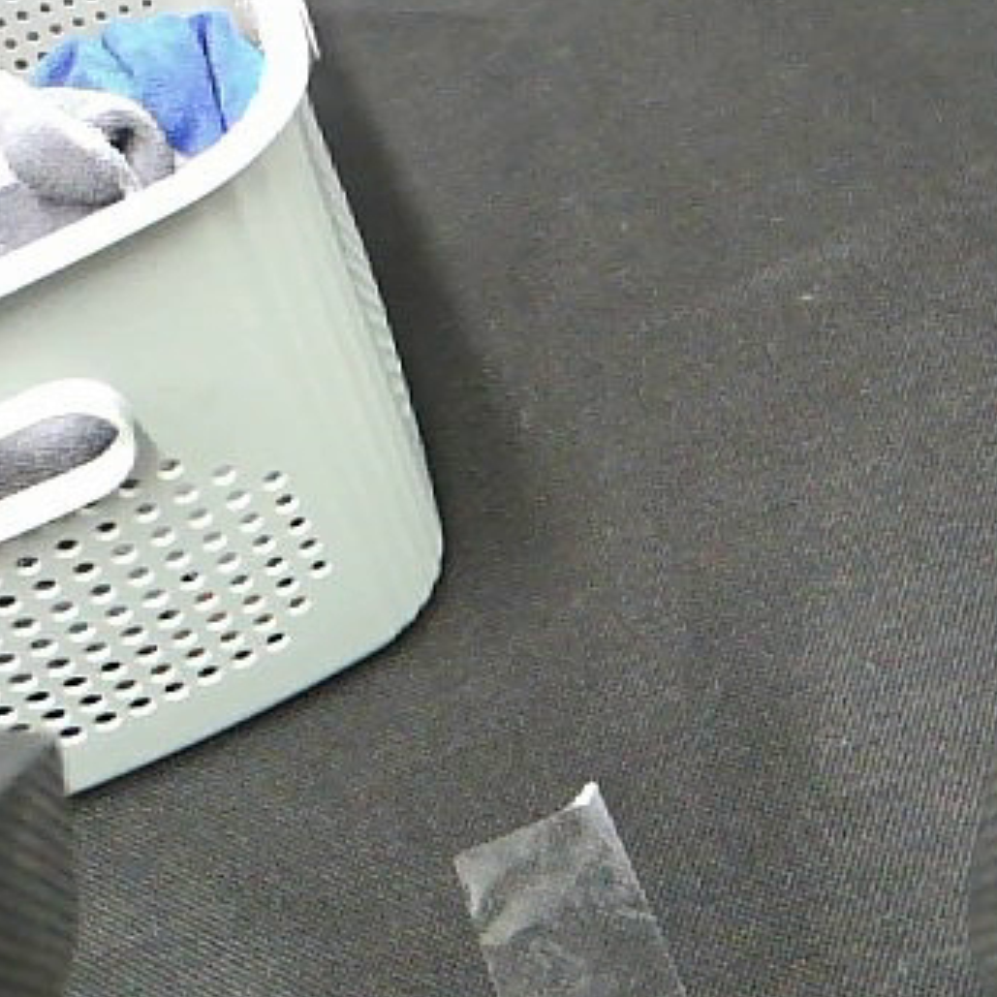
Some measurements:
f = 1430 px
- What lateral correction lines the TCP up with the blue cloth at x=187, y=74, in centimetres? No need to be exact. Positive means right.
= -11
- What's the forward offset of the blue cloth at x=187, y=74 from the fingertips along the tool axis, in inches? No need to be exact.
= 17
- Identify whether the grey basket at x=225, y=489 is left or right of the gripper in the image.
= left
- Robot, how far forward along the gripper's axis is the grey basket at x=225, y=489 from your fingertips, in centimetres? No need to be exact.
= 23
